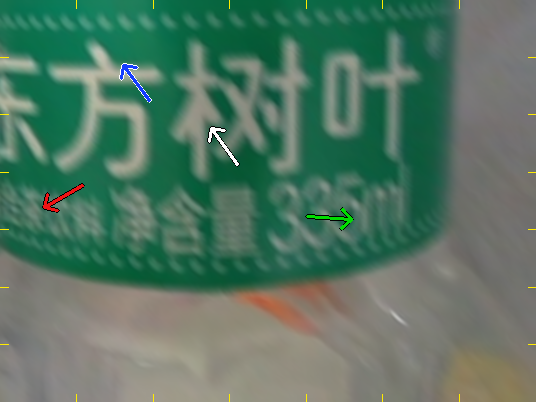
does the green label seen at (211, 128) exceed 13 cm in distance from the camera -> no
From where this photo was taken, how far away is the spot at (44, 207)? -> 6.8 cm
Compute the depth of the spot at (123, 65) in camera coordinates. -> 6.3 cm
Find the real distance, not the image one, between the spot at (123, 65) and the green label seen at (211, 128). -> 0.9 cm
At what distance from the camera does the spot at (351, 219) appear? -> 7.3 cm
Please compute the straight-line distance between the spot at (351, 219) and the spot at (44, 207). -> 2.8 cm
